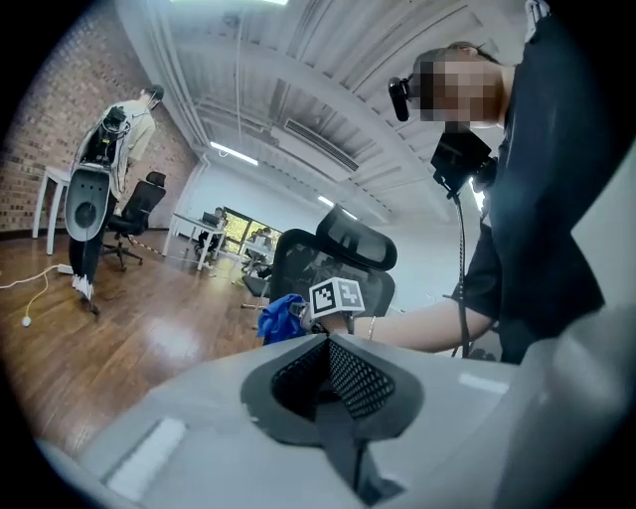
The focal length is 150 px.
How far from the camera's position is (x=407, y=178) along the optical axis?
7.728 feet

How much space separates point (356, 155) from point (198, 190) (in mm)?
4402

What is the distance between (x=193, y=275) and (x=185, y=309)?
1017 mm

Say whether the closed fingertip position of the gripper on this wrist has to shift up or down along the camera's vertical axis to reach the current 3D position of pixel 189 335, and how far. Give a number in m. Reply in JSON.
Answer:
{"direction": "down", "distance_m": 0.577}

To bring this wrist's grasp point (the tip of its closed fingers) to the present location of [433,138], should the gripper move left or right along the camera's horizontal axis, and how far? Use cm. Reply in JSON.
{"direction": "right", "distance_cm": 142.8}

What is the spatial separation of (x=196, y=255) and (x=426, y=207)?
5186 mm

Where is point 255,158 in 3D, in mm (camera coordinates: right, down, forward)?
(-1904, -2871, 3677)

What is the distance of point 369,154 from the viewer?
2.246 meters

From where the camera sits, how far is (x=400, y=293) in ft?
9.854

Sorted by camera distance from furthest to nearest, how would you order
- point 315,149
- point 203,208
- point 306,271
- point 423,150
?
point 203,208
point 315,149
point 423,150
point 306,271

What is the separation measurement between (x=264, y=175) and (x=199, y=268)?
2976 millimetres

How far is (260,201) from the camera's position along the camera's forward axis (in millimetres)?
4294

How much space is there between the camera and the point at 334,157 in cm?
224.2

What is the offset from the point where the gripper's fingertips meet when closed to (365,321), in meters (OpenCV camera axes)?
(0.072, 0.064, 0.151)

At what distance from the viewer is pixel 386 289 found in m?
0.605

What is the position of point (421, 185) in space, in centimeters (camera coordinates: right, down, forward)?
(154.6, -112.9, 195.6)

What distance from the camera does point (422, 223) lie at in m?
2.919

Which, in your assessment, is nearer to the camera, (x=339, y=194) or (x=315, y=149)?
(x=315, y=149)

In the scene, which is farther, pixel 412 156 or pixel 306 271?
pixel 412 156

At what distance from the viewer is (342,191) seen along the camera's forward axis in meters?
3.396

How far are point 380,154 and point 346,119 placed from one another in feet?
2.603

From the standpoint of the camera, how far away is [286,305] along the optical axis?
1.171 ft

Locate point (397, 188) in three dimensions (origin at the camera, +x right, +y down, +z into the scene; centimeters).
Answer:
(153.8, -141.4, 270.8)

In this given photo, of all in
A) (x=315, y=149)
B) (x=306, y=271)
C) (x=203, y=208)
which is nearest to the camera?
(x=306, y=271)

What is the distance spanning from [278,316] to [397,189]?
11.017 feet

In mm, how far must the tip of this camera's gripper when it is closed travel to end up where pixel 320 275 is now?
380

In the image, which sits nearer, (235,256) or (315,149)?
(315,149)
